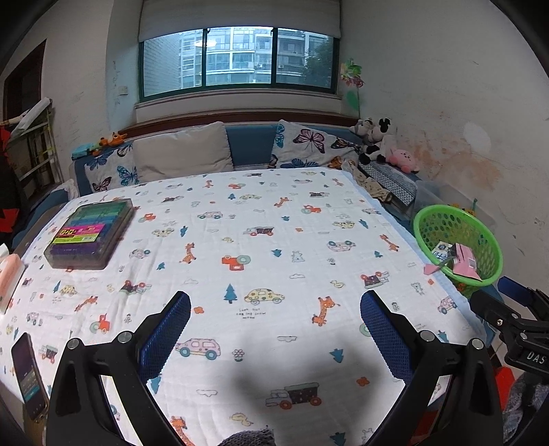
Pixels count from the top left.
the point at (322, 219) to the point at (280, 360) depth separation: 0.23 meters.
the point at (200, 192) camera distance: 0.52 meters.
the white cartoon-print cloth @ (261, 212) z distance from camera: 0.45 meters.
